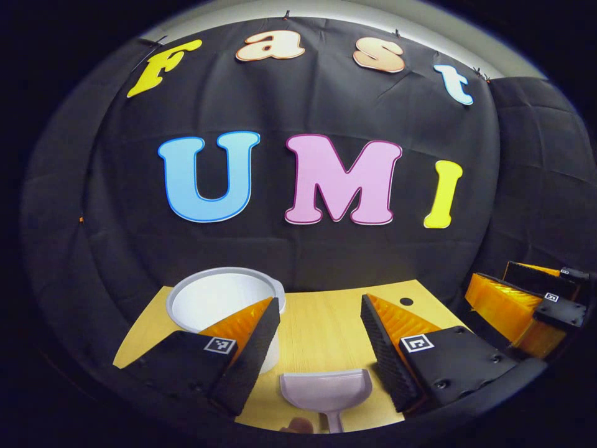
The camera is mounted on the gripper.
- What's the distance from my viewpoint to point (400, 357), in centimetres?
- 5.6 centimetres
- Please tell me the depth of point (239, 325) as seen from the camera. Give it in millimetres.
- 96 millimetres
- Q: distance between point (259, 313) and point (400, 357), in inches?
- 3.4 inches
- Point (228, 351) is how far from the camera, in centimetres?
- 6.4 centimetres
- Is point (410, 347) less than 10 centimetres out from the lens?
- yes
